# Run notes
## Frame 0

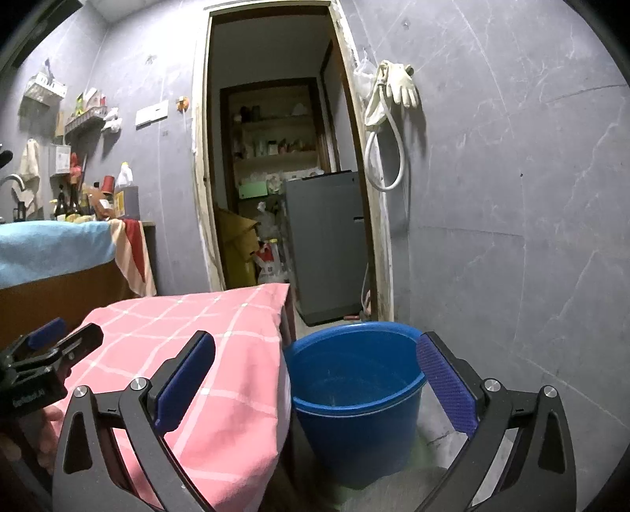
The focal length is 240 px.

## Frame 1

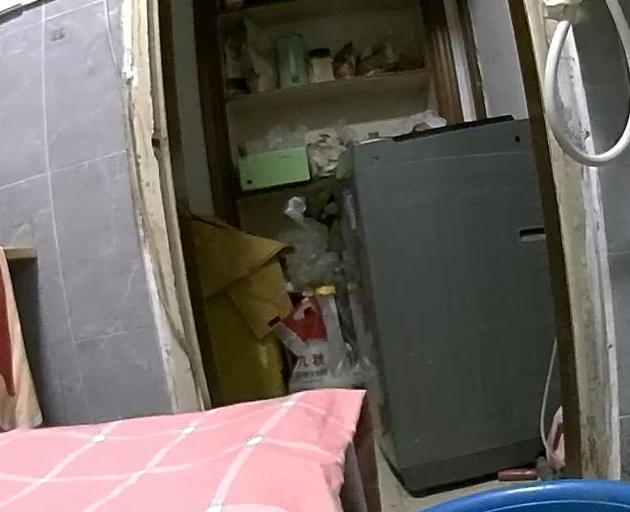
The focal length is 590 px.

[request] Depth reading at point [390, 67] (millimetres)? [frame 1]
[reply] approximately 2201mm
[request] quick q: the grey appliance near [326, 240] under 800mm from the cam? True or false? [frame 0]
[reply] false
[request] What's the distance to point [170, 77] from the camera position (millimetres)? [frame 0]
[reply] approximately 728mm
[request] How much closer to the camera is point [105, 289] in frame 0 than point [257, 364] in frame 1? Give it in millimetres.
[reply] 1385mm
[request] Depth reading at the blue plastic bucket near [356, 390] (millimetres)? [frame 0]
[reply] approximately 501mm
